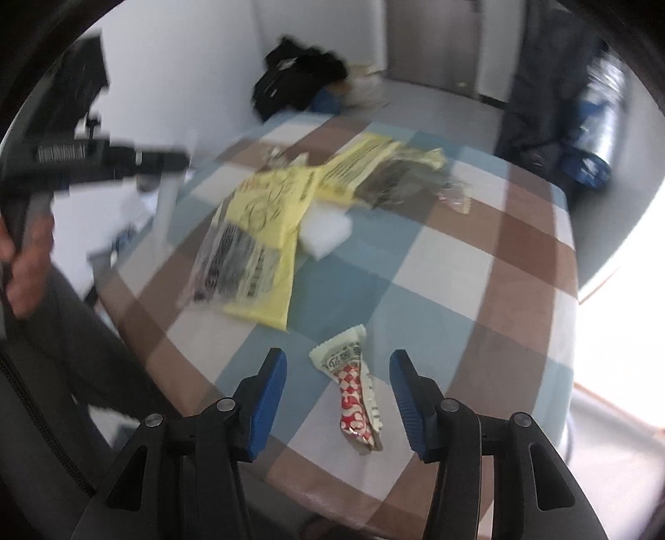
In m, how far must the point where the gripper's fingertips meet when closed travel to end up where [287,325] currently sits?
0.052

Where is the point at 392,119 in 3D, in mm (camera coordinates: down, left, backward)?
(-964, -303, -1212)

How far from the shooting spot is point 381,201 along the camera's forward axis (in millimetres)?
196

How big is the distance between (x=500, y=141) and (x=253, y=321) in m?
0.454

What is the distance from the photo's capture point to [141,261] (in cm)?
20.9

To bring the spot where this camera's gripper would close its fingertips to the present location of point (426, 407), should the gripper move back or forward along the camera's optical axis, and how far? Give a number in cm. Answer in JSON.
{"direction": "back", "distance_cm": 5.3}

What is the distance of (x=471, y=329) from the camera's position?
15.0cm

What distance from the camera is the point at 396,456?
11.7cm

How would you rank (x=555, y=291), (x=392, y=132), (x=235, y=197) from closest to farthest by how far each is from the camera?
(x=555, y=291)
(x=235, y=197)
(x=392, y=132)

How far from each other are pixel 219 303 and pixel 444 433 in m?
0.169

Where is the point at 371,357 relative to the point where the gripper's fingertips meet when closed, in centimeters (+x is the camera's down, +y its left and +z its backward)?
(0.5, -1.9, -2.1)

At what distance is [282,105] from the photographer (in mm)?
861

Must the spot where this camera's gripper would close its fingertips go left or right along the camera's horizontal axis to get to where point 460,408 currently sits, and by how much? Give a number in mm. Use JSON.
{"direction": "right", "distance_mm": 39}

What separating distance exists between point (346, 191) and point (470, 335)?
0.149 metres

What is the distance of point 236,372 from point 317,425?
62mm

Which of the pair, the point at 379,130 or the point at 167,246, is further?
the point at 379,130

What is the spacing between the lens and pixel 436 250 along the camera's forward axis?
0.185m

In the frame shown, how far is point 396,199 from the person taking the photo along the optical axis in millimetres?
197

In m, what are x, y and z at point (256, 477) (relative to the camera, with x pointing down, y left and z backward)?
(0.112, 0.049, -0.115)

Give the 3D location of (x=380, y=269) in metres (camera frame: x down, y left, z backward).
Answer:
(-0.014, -0.029, -0.181)

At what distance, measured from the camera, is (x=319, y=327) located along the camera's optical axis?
16.3cm

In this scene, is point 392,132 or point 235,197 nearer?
point 235,197

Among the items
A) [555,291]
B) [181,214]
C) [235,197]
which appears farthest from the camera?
[181,214]

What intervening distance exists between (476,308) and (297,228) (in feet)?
0.456

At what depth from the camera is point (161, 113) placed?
647 millimetres

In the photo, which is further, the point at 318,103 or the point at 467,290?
the point at 318,103

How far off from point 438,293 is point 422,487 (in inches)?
4.95
